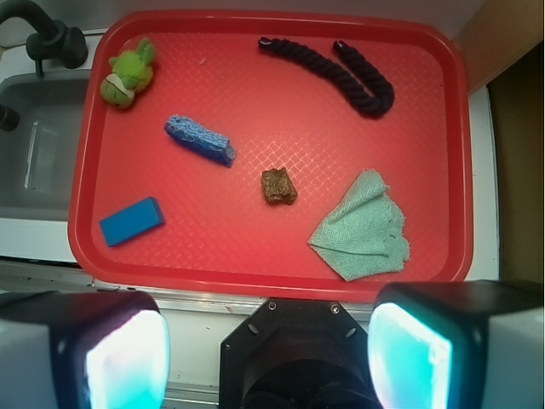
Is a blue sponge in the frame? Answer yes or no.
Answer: yes
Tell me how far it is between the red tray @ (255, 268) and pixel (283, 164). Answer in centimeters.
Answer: Straight line: 12.6 cm.
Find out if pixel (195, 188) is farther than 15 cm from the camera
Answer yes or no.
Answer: yes
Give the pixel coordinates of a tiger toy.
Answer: This image doesn't seem to have a tiger toy in it.
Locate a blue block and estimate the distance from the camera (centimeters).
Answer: (130, 222), 31.7 cm
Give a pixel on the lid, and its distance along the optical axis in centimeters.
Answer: I don't see the lid anywhere in the frame.
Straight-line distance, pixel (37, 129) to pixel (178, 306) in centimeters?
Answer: Around 29.6 cm, point to point.
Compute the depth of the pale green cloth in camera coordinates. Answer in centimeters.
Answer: Looks like 31.3 cm.
